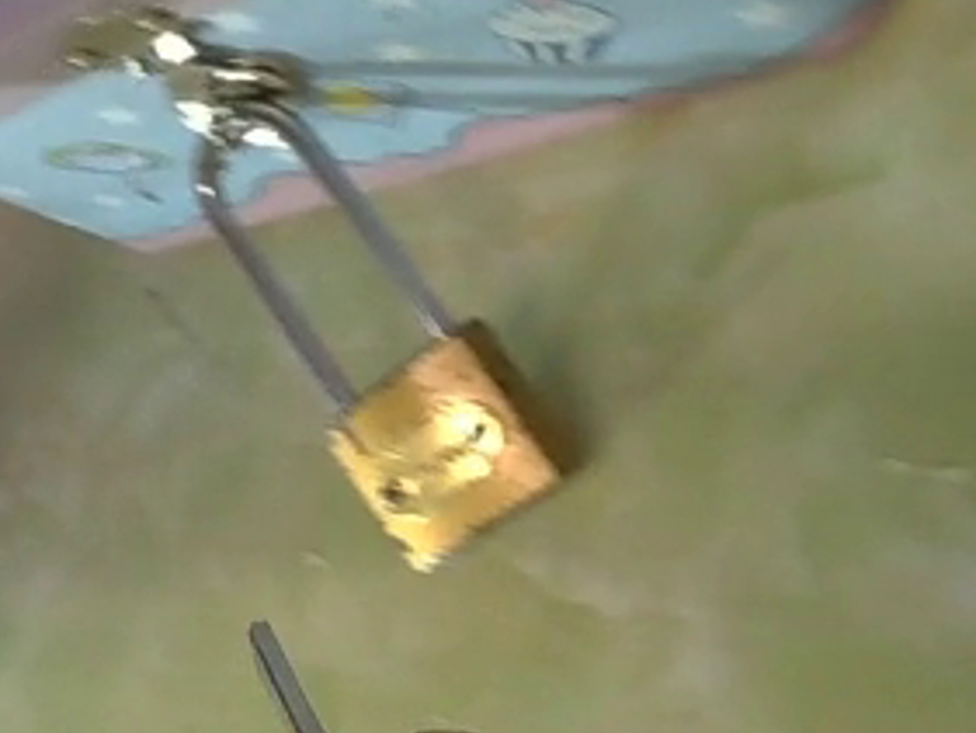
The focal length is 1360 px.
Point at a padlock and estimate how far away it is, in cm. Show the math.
Location: (442, 446)
Opposite edges: (221, 106), (497, 520)
Span in pixels = sqrt((497 - 221)^2 + (520 - 106)^2) = 498 px
Actual span: about 7.4 cm
Depth = focal length * actual span / span in pixels = 1360 * 7.4 / 498 = 20.2 cm
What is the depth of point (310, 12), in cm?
17.9
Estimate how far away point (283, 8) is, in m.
0.18
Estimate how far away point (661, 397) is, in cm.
18.7
